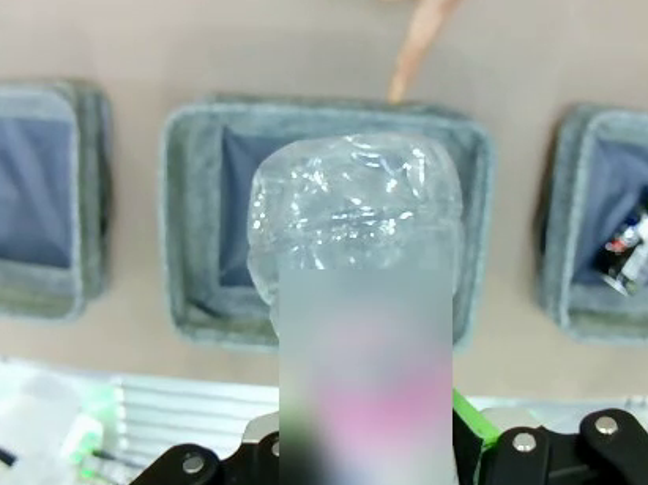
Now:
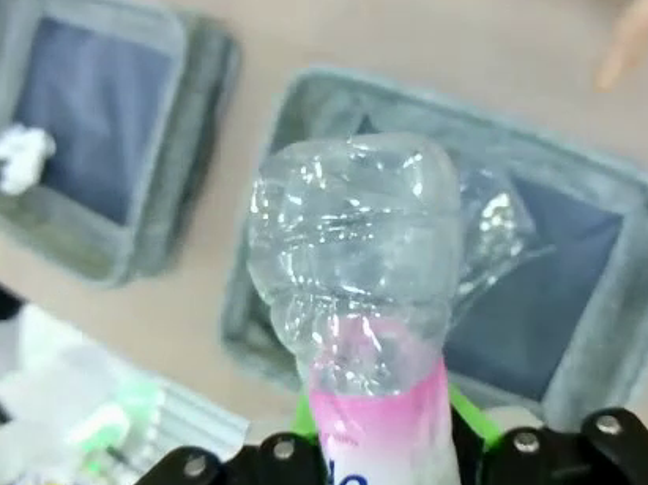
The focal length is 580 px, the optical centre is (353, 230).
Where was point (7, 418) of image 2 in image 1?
[11, 459]
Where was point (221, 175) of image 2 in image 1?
[124, 202]
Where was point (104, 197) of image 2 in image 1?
[37, 250]
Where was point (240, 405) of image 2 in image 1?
[200, 372]
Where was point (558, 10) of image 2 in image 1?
[349, 3]
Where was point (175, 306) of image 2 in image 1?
[120, 314]
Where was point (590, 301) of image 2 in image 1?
hidden
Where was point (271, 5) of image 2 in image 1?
[123, 57]
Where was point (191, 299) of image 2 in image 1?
[131, 305]
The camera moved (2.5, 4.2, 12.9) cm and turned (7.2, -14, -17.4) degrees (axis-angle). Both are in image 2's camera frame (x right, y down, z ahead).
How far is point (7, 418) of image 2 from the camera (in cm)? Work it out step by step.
Match in image 1: (11, 459)
Lens distortion: too large to triangulate
Estimated depth ≈ 53.4 cm
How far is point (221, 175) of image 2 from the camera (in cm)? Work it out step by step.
Match in image 1: (124, 202)
Lens distortion: too large to triangulate
Estimated depth ≈ 47.3 cm
